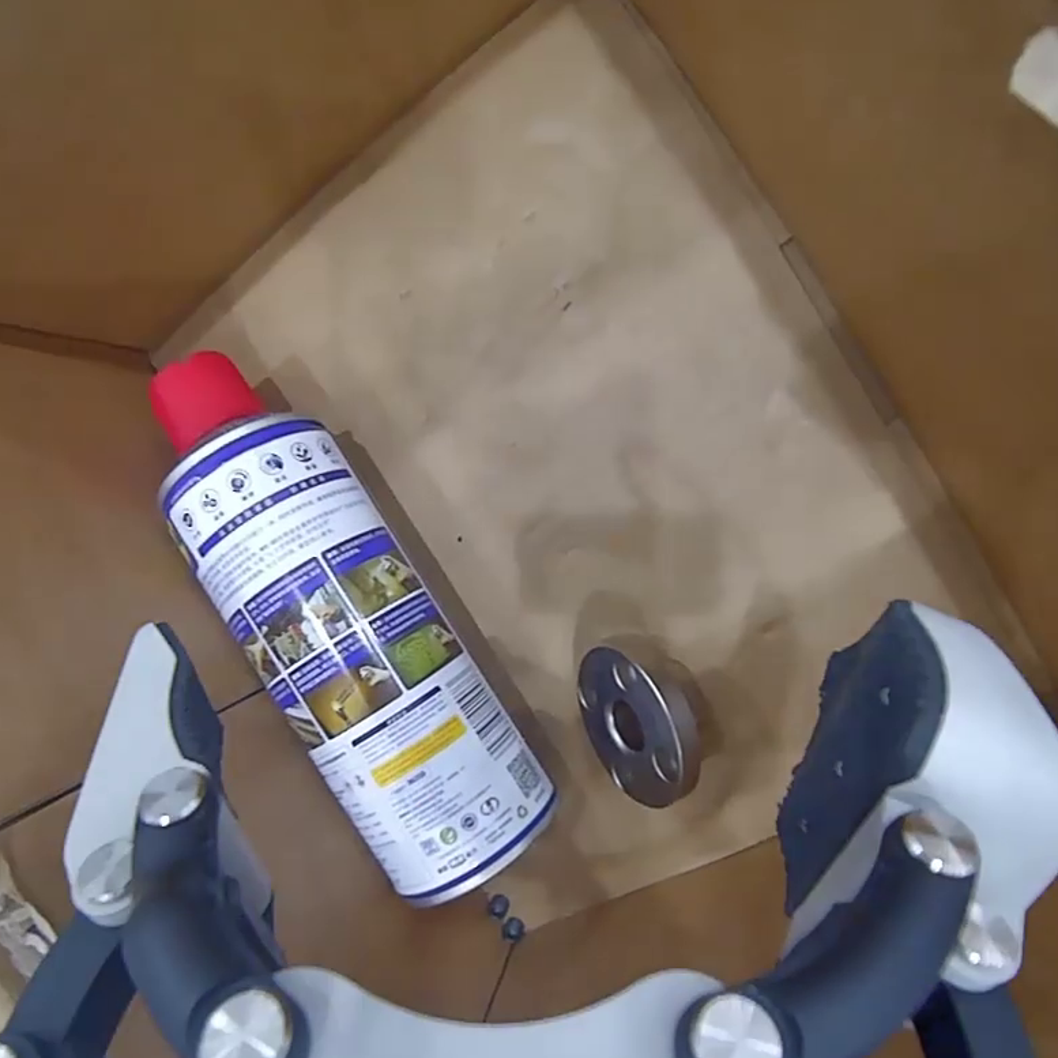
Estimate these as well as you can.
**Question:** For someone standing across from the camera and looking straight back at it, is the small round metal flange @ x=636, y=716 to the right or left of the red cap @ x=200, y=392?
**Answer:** Left.

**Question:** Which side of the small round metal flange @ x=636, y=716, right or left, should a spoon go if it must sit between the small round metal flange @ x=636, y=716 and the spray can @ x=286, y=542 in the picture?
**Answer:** Left.

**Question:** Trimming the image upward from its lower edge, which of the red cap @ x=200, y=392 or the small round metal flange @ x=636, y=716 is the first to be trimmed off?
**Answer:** The small round metal flange.

